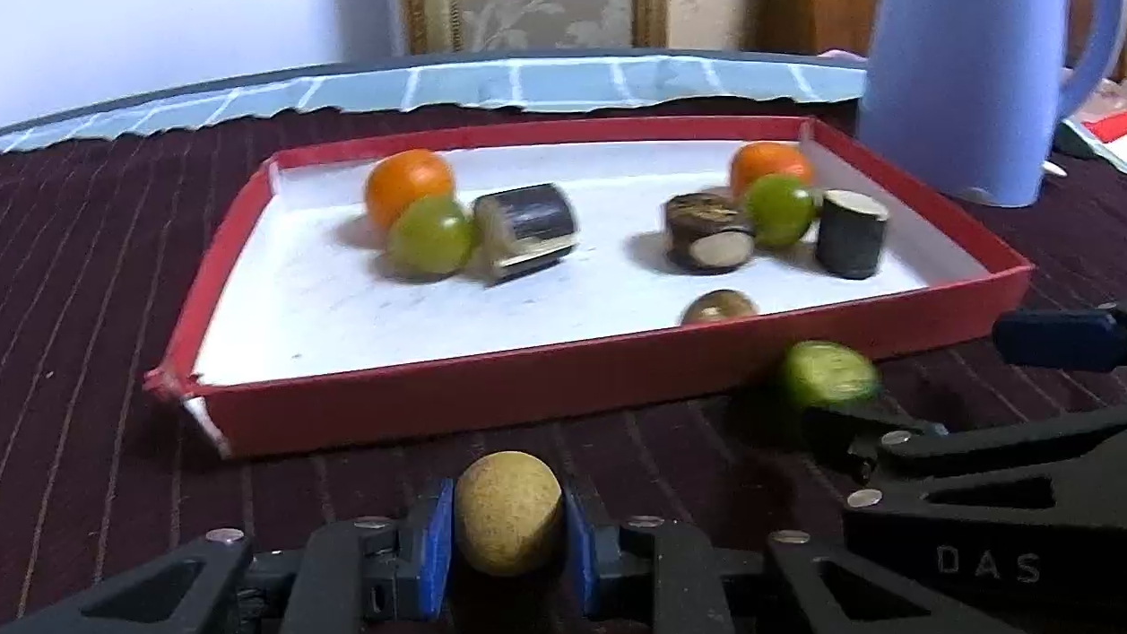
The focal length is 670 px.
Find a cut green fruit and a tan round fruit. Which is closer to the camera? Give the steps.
Cut green fruit: pixel (828, 375), depth ~ 18.5 cm
Tan round fruit: pixel (510, 514), depth ~ 13.9 cm
Depths: 13.9 < 18.5
Closer: tan round fruit
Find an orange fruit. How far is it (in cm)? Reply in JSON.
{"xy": [409, 185], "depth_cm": 28.7}
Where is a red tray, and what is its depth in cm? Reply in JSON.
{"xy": [604, 375], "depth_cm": 19.5}
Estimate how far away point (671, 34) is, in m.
1.031
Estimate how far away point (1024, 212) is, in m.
0.343
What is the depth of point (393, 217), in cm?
29.0
